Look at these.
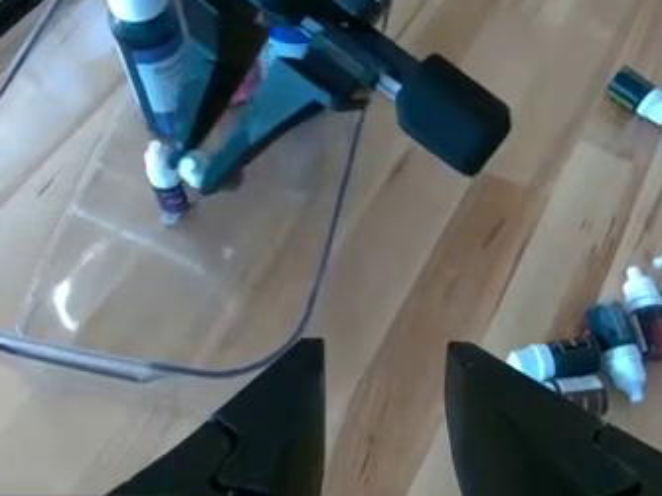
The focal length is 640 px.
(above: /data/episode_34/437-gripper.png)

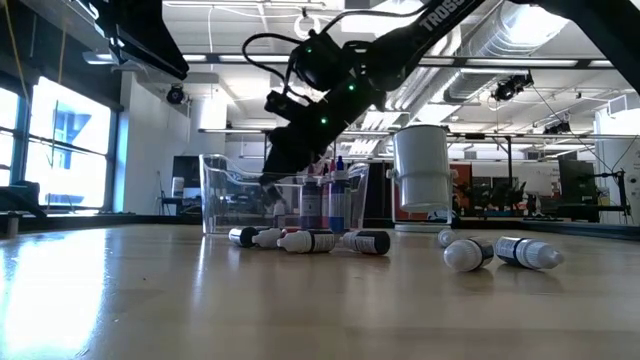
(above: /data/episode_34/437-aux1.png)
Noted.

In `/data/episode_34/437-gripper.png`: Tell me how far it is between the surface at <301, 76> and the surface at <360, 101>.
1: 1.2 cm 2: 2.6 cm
2

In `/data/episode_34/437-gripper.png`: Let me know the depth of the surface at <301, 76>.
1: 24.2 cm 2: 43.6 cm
1

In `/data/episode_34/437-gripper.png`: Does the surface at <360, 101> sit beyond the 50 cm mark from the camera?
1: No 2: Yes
1

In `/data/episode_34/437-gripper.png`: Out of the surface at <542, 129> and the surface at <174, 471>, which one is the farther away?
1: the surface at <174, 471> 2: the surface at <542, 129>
2

